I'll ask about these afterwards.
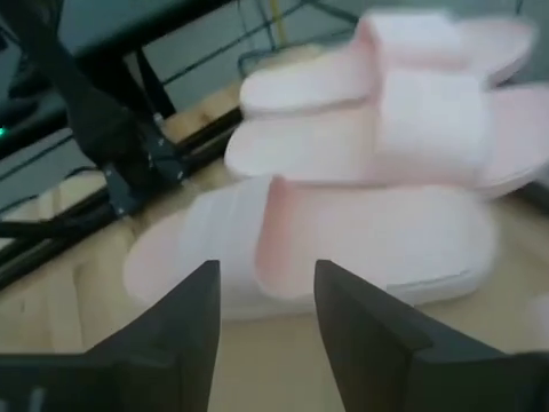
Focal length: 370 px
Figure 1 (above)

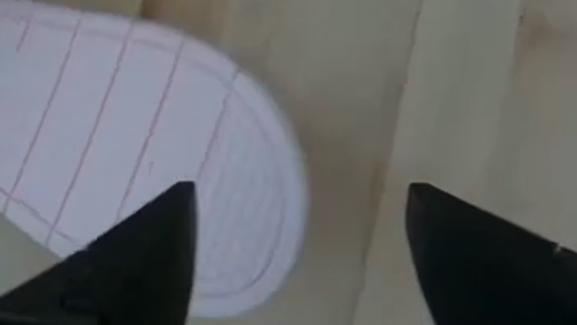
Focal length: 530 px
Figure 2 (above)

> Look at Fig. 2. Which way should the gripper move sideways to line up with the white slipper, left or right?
left
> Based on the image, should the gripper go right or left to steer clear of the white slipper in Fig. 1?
left
